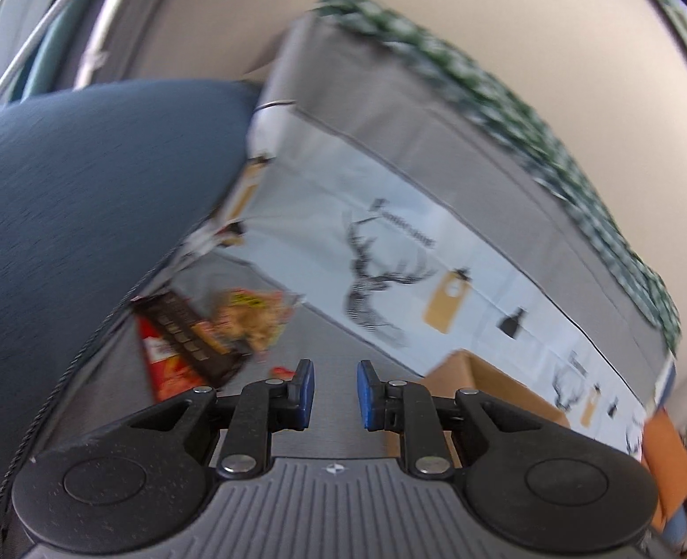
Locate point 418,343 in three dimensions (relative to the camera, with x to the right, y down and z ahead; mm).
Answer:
(131, 111, 557)

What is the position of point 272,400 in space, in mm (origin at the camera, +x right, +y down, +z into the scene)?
(-22, 38, 98)

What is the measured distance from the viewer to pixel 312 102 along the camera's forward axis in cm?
48.7

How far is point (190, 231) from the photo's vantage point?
1.208 ft

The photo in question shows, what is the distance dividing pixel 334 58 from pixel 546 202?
49.2 cm

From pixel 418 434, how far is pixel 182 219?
0.321 metres

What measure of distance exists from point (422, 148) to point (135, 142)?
463 mm

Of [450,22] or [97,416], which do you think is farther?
[450,22]

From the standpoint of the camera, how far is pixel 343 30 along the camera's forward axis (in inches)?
16.89

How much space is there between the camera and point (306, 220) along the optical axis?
0.535 metres

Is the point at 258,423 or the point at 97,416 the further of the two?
the point at 97,416

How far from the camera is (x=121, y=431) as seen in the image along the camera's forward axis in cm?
6.0

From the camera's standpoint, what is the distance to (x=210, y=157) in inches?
12.78

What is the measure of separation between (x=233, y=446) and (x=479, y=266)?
0.616 m

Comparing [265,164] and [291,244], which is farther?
[291,244]

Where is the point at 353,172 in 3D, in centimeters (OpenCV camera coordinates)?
(1.8, -18.0, 53.6)

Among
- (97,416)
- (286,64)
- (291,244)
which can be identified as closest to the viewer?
(97,416)

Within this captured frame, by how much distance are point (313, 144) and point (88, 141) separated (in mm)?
396

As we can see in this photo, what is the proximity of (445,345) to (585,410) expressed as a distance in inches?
22.18

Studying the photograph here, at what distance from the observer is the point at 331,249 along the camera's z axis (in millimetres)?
542

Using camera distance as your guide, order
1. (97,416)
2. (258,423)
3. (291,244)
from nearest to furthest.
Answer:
(258,423) → (97,416) → (291,244)

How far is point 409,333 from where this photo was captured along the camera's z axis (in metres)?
0.563

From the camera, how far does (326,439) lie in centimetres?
31.5
